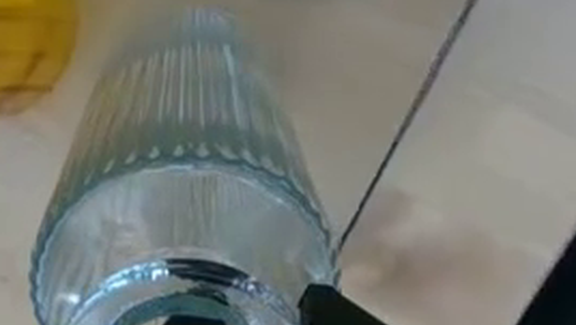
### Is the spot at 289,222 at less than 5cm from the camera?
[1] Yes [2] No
2

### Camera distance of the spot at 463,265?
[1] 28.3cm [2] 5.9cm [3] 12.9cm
1

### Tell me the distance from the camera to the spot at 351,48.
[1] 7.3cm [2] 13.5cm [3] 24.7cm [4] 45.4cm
3

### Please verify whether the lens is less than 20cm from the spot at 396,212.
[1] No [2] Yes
1

